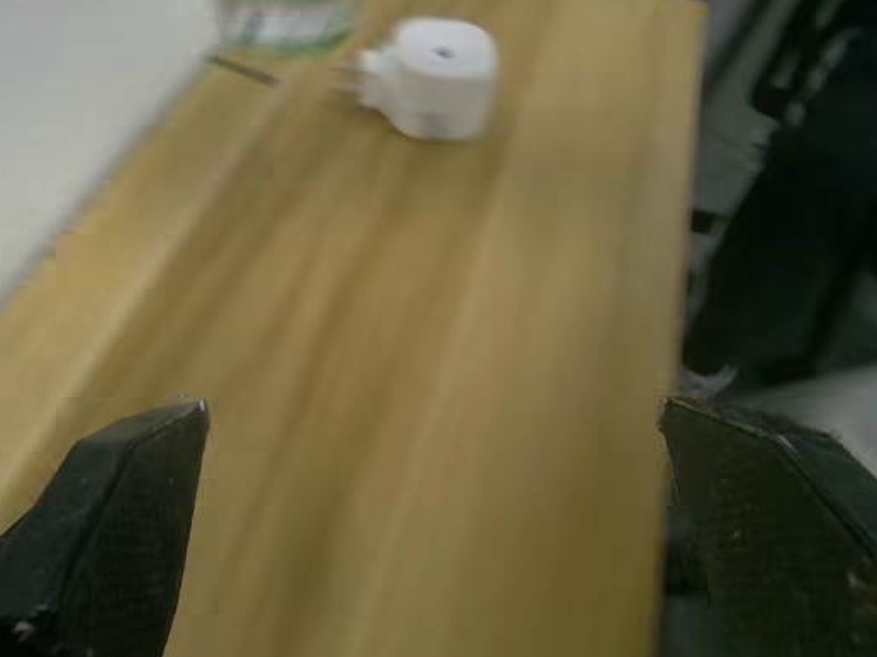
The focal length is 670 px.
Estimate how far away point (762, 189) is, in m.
0.919
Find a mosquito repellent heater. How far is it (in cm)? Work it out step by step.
Location: (426, 78)
Opposite edges: (354, 71), (494, 85)
Size in the image = √((494 − 354)² + (85 − 71)²) = 141 px
Physical size ≈ 7.7 cm
Depth = focal length × physical size ÷ size in the image = 670 × 7.7 ÷ 141 = 36.6 cm
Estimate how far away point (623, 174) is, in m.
0.372
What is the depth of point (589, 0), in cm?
49.2
